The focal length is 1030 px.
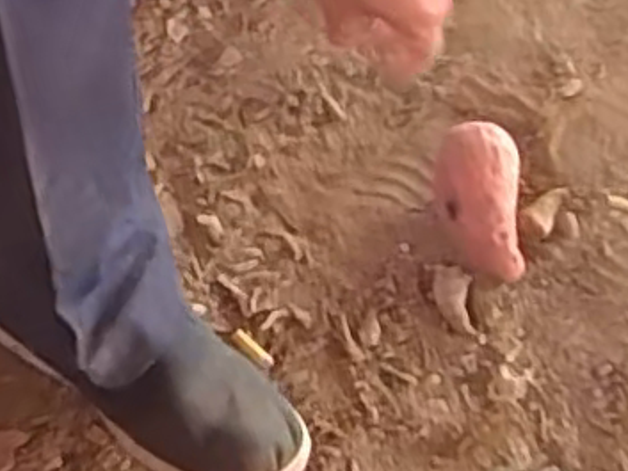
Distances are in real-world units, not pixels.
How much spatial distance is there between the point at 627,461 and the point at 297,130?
34.7 centimetres

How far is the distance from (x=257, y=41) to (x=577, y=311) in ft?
1.111

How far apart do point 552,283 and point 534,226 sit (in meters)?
0.049

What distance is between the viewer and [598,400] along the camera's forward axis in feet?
2.238

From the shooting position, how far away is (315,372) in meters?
0.695

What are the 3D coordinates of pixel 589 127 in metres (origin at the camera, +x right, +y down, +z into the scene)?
(0.214, -0.083, 0.815)

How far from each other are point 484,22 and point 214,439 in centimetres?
45.2

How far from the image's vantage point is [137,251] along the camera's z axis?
0.612 meters

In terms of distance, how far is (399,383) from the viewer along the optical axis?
0.689 metres

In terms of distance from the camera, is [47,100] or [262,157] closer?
[47,100]

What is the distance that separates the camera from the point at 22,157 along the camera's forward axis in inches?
18.68

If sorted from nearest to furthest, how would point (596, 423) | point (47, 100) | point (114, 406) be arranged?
point (47, 100), point (114, 406), point (596, 423)

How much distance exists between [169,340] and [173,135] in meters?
0.240

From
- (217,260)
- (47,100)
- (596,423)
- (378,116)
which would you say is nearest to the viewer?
(47,100)

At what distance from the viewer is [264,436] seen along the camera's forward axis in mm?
588

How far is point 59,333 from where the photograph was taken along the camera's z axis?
1.840 ft

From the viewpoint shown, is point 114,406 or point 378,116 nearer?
point 114,406

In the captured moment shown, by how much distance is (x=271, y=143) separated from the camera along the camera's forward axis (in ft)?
2.642

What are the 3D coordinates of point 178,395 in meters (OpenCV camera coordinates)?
(-0.079, 0.093, 0.589)

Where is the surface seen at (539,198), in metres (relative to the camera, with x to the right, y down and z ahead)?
(0.167, -0.027, 0.770)

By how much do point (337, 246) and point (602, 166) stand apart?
21.3cm

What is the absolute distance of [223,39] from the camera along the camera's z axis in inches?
33.47

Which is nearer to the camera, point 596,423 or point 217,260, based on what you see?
point 596,423
